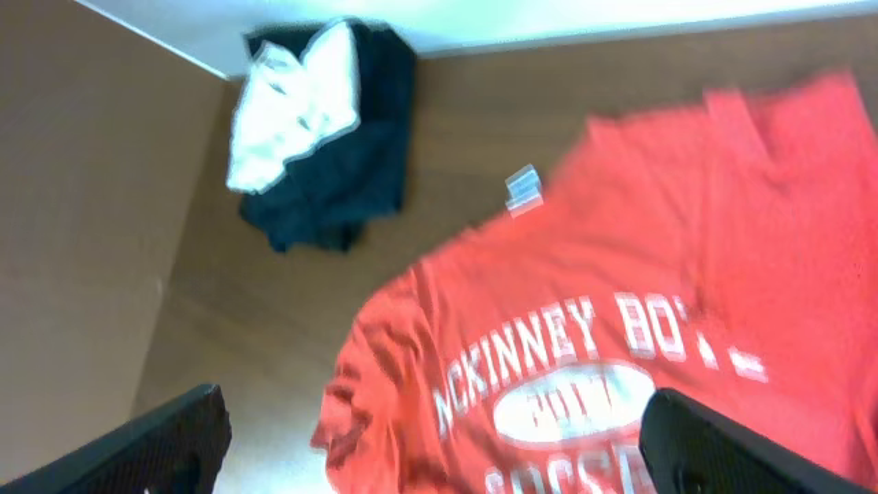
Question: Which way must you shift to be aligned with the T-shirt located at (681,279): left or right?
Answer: right

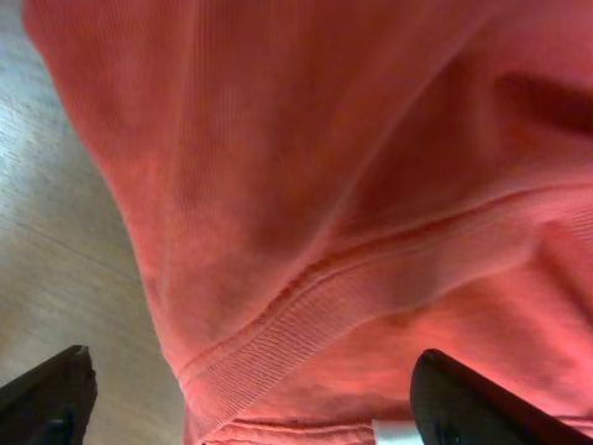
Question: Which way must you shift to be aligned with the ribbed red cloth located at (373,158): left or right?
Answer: right

